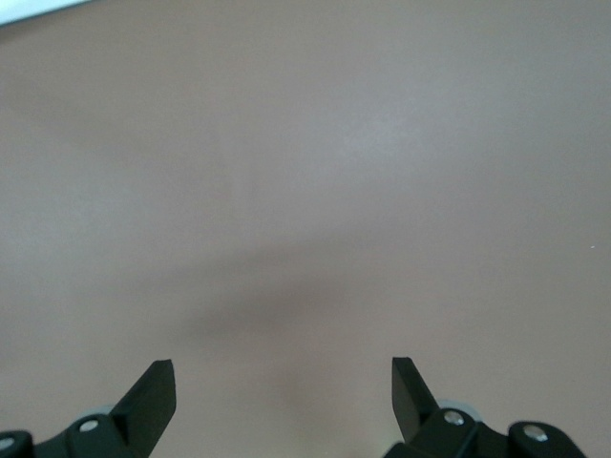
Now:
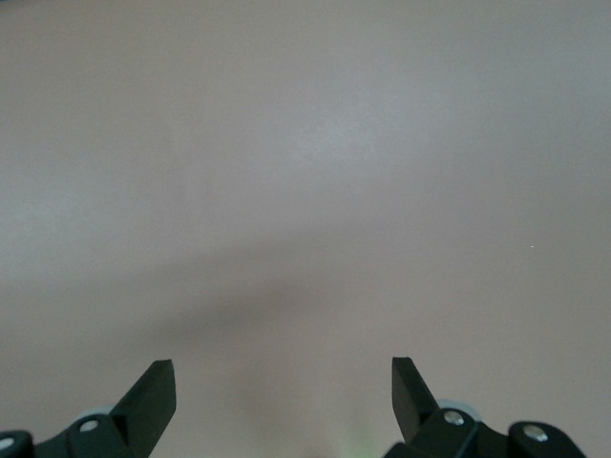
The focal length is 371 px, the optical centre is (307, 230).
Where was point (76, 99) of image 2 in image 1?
[130, 99]
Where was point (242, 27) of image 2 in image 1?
[290, 24]
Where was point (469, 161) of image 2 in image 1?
[522, 157]
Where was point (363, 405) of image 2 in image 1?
hidden
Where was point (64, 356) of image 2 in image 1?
[115, 346]
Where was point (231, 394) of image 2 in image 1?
[273, 389]
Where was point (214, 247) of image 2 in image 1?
[259, 243]
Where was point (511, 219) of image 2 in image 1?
[567, 218]
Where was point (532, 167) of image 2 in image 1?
[592, 162]
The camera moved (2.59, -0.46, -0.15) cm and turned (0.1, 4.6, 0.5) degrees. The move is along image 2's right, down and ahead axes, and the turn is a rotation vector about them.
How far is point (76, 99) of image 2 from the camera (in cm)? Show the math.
Match in image 1: (130, 99)
Lens distortion: small
Without the rotation = (130, 99) rotated by (-0.1, -4.6, -0.5) degrees = (91, 96)
Shift in x = 91 - 76 = 15 px
Pixels from centre = 91 - 307 = -216 px
Depth = (focal length * move right - pixels from centre * move ahead) / shift = (371 * 2.59 - (-216) * (-0.15)) / 15 = (960.89 - 32.4) / 15 = 928.49 / 15 = 61.9 cm
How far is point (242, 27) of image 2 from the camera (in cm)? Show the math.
Match in image 1: (290, 24)
Lens distortion: small
Without the rotation = (290, 24) rotated by (-0.1, -4.6, -0.5) degrees = (258, 24)
Shift in x = 258 - 242 = 16 px
Pixels from centre = 258 - 307 = -49 px
Depth = (focal length * move right - pixels from centre * move ahead) / shift = (371 * 2.59 - (-49) * (-0.15)) / 16 = (960.89 - 7.35) / 16 = 953.54 / 16 = 59.6 cm
